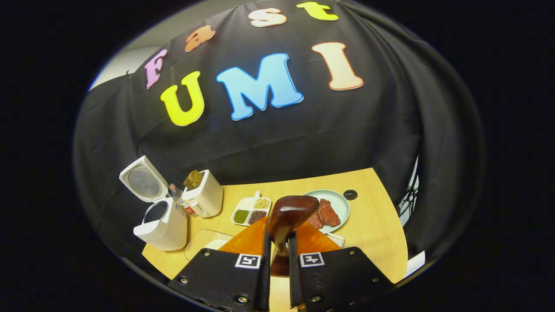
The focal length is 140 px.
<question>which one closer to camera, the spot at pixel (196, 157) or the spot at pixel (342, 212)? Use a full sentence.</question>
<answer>In this photo, of the spot at pixel (196, 157) and the spot at pixel (342, 212), the one closer to the camera is the spot at pixel (342, 212).</answer>
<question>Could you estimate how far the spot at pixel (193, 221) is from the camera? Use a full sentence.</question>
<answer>The spot at pixel (193, 221) has a depth from the camera of 54.3 centimetres.</answer>
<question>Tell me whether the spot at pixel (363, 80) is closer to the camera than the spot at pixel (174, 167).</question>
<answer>yep</answer>
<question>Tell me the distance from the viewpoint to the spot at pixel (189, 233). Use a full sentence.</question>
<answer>The camera sees the spot at pixel (189, 233) at a depth of 46.9 centimetres.</answer>
